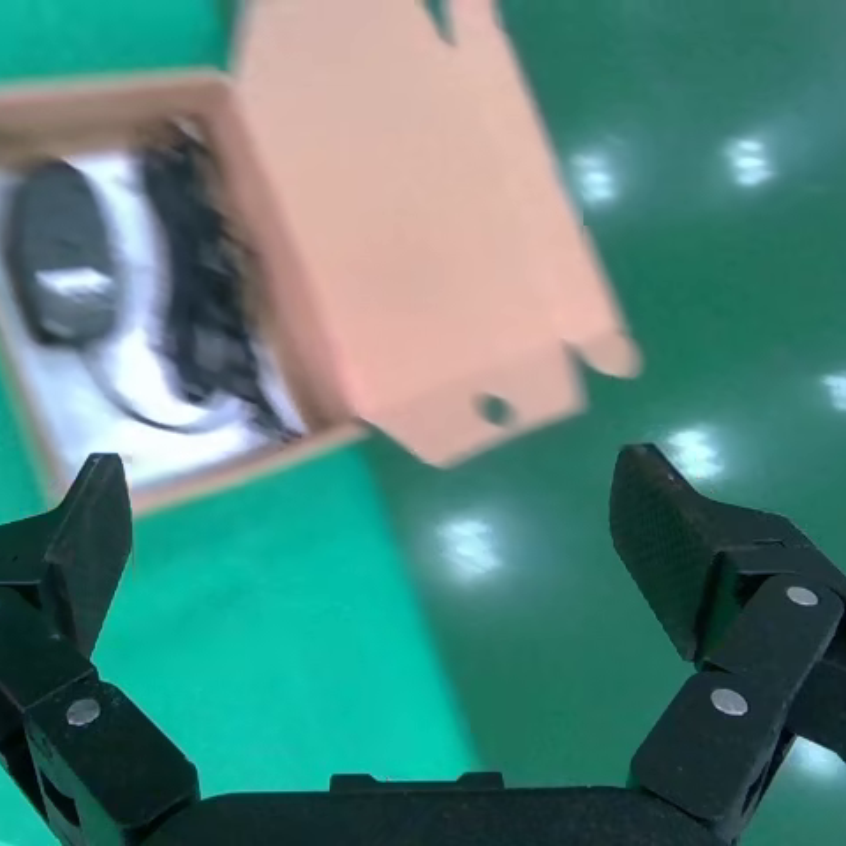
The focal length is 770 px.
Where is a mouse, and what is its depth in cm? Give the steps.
Location: (59, 247)
Endpoints: (37, 166), (82, 346)
Size in the image = sqrt((82 - 37)^2 + (346 - 166)^2) = 186 px
True size: about 11.1 cm
Distance from the camera = focal length * true size / size in the image = 770 * 11.1 / 186 = 46.0 cm
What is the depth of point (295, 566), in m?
0.485
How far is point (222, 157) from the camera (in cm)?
49.9
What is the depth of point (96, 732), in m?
0.079
